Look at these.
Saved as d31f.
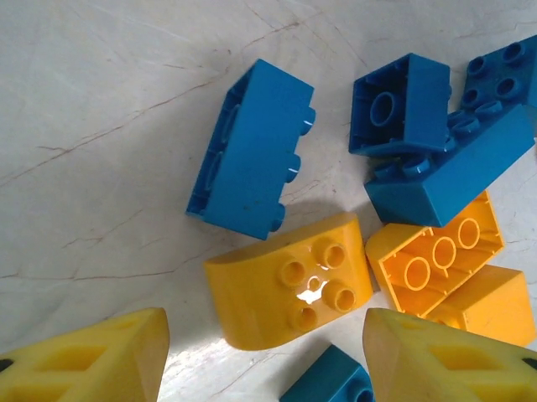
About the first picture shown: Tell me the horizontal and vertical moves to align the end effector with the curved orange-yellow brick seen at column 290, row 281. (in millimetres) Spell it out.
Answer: right by eight millimetres / up by three millimetres
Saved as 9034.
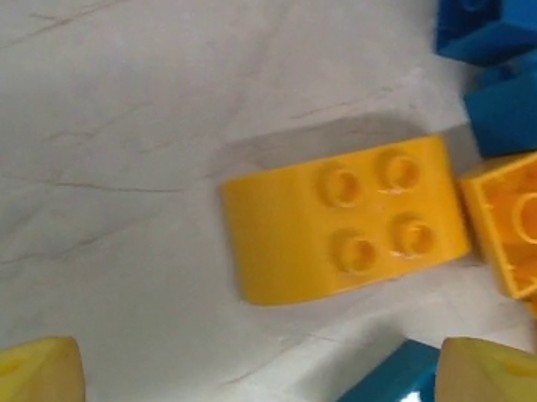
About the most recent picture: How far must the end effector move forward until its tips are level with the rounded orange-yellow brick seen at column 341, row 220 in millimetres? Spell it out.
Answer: fifty-one millimetres
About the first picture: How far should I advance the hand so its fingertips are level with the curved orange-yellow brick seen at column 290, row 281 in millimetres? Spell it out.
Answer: seventeen millimetres
